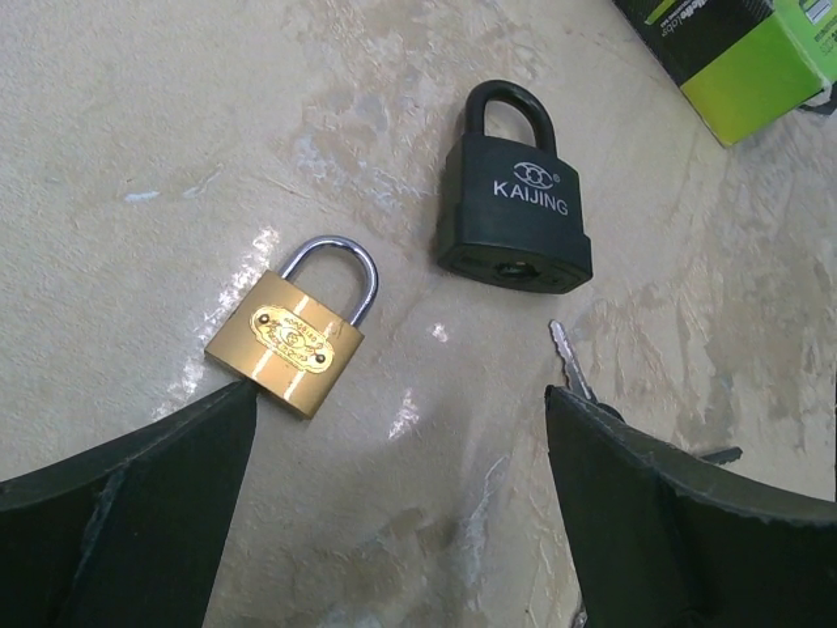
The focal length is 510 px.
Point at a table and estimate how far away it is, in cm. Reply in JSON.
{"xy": [157, 118], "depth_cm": 16.4}
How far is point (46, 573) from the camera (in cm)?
6.6
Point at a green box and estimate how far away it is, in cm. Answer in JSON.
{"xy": [746, 52], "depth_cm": 25.0}
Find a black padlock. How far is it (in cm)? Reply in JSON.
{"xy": [512, 223], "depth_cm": 17.4}
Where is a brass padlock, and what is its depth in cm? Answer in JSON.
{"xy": [296, 334], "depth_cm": 15.2}
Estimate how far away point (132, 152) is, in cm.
15.9
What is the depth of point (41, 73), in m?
0.154
